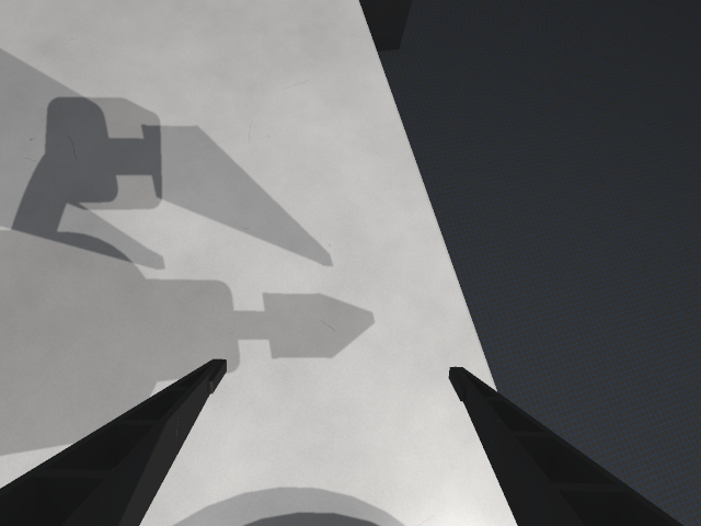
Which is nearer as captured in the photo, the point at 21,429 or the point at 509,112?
the point at 21,429

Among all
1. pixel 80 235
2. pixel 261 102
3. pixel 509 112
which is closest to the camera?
pixel 80 235

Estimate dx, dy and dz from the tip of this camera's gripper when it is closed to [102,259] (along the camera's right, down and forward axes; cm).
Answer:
(-11.1, -3.7, 5.1)

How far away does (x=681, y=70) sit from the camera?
1.45 m

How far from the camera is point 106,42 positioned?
0.711 feet

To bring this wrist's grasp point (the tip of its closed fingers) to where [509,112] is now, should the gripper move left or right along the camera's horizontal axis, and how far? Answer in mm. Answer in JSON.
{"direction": "right", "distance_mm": 540}

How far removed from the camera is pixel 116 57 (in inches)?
8.43

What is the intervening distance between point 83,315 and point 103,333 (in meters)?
0.01

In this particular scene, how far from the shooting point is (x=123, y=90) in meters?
0.21

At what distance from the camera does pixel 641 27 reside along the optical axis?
1.50m

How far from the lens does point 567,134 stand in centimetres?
130.2

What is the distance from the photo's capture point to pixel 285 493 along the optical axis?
15.9 centimetres

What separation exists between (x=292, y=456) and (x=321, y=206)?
0.12m

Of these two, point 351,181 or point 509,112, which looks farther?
point 509,112

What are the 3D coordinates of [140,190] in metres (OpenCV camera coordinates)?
(-0.104, -0.036, 0.192)

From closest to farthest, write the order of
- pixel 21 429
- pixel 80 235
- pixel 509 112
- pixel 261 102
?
pixel 21 429 → pixel 80 235 → pixel 261 102 → pixel 509 112

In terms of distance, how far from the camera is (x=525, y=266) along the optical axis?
3.725ft

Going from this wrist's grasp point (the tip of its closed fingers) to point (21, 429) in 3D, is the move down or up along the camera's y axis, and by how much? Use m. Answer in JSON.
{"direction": "down", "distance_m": 0.032}

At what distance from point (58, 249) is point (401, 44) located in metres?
1.42

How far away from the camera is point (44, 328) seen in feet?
0.55

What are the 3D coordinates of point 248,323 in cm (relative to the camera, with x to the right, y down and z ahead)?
(-4.7, 2.8, 17.8)

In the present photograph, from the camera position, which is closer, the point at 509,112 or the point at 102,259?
the point at 102,259

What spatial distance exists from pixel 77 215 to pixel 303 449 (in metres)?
0.15

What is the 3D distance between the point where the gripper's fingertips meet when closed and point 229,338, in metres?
0.07

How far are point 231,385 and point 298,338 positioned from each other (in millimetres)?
35

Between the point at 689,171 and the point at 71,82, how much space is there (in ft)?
5.62

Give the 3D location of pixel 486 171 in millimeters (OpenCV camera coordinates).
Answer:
(430, -288, 1222)
